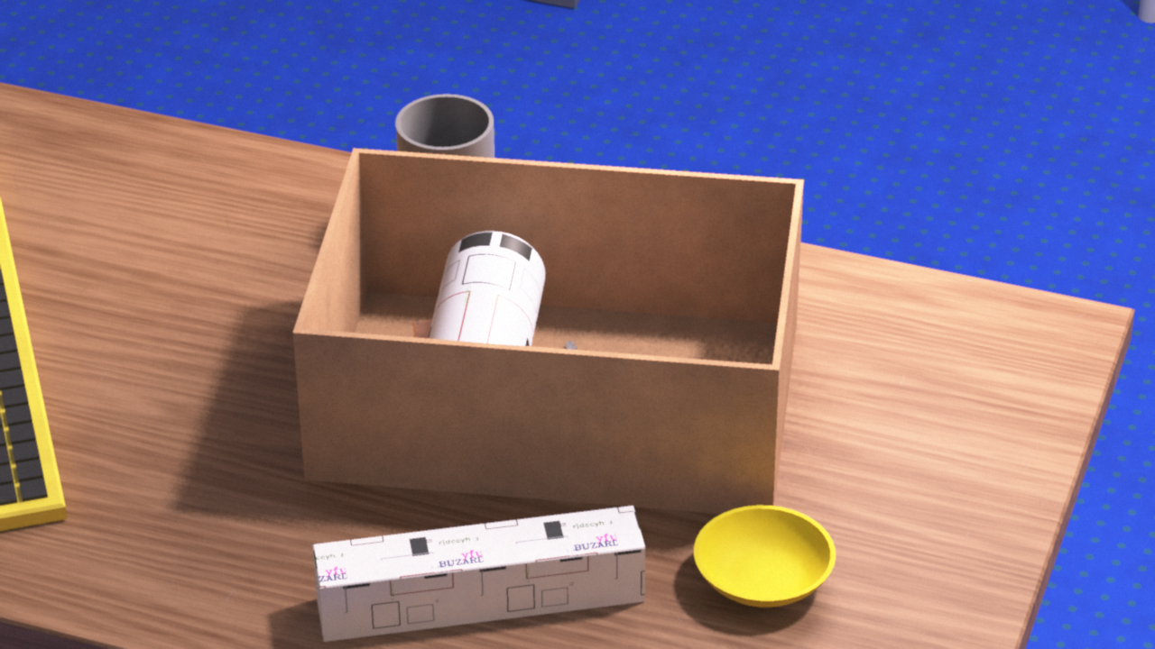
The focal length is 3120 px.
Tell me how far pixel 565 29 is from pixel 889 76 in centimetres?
38.9

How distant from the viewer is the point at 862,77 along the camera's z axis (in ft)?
11.82

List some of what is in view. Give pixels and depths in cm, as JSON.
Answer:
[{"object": "bowl", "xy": [764, 555], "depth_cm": 192.9}]

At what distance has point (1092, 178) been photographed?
344.1 cm

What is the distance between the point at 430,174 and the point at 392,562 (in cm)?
32.1

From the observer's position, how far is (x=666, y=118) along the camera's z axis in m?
3.54

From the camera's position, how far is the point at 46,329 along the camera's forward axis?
2119 mm

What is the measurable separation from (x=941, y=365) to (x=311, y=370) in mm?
433

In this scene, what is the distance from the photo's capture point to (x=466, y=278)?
6.600 feet

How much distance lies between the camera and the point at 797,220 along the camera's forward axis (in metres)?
2.01

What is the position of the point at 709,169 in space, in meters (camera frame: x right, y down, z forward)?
(0.147, -0.172, 3.459)

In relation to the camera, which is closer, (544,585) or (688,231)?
(544,585)

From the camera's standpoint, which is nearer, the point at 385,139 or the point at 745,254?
the point at 745,254

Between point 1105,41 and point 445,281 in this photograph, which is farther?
point 1105,41

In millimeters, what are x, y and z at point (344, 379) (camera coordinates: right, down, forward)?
(-145, 34, 1939)

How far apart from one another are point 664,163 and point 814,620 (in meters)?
1.62

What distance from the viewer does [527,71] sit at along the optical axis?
3.62m

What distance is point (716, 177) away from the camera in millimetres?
2048
